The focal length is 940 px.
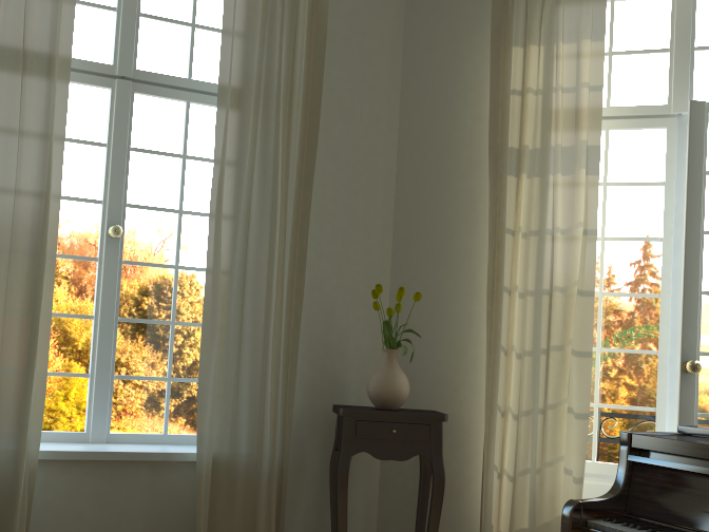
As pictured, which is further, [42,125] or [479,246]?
[479,246]

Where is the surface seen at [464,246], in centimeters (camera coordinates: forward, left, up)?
(492, -57, 10)

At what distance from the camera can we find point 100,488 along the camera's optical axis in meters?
4.23

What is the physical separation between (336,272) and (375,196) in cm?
47

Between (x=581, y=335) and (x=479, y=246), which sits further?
(x=479, y=246)

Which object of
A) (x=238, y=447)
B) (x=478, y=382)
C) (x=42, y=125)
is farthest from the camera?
(x=478, y=382)

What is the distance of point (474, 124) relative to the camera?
196 inches

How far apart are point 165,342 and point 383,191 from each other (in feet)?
4.60

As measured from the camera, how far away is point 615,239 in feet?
16.4

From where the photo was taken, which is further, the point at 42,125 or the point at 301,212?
the point at 301,212

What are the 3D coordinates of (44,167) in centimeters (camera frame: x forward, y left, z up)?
(397, 133, 43)

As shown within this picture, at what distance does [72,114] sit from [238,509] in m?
2.10

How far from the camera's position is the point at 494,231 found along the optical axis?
4.70m

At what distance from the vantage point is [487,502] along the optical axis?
15.1 ft

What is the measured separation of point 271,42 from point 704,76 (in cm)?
223

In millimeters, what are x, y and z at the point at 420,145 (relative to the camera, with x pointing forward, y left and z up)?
(5045, -348, 642)

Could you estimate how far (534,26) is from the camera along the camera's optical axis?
4756mm

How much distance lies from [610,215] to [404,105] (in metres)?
1.23

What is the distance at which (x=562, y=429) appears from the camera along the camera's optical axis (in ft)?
15.1

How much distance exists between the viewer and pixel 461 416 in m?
4.82

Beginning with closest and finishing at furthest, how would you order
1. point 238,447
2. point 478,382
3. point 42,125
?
point 42,125
point 238,447
point 478,382

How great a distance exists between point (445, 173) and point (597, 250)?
89cm

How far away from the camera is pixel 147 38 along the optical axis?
15.7 ft
